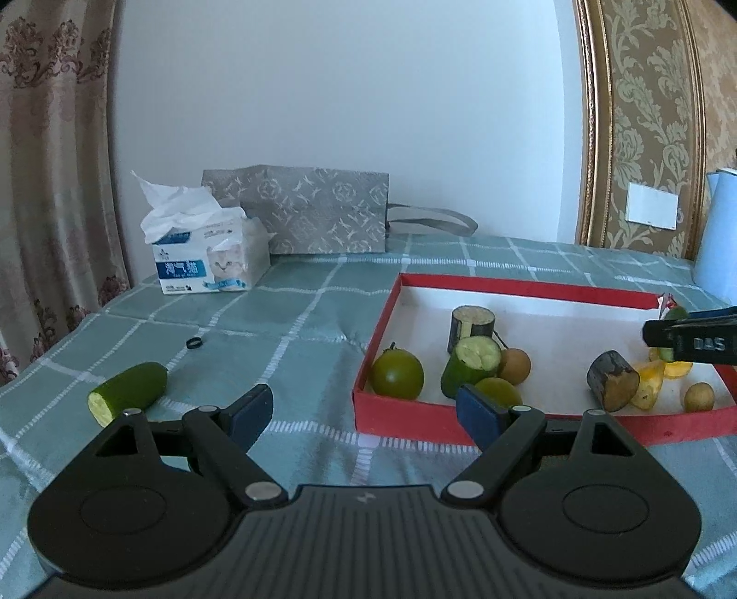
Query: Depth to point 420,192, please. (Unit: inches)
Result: 29.7 inches
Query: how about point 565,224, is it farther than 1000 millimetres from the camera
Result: no
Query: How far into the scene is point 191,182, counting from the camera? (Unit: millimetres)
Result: 802 millimetres
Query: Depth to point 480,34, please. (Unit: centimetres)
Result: 57.0 centimetres
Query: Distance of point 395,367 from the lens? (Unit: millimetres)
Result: 210 millimetres
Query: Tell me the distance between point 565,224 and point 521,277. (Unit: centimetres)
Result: 40.0 centimetres
